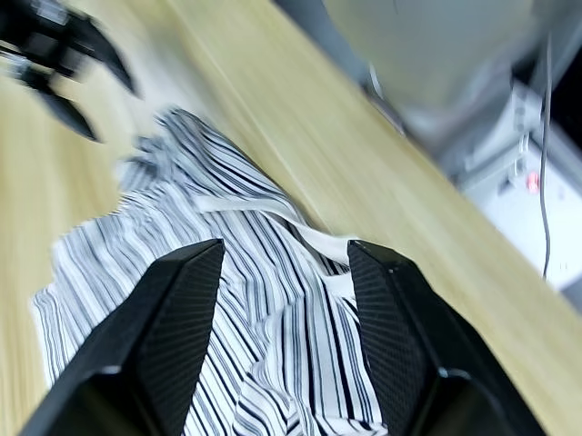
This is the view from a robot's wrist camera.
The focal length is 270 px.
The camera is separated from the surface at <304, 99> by 284 millimeters.
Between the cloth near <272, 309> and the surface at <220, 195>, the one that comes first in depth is the cloth near <272, 309>.
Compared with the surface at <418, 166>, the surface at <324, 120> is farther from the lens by 45 millimeters.
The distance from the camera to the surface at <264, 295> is 236 millimeters.
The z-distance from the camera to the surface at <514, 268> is 181 millimeters.
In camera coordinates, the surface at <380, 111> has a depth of 248 millimeters.
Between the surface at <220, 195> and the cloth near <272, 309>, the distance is 129 millimeters.
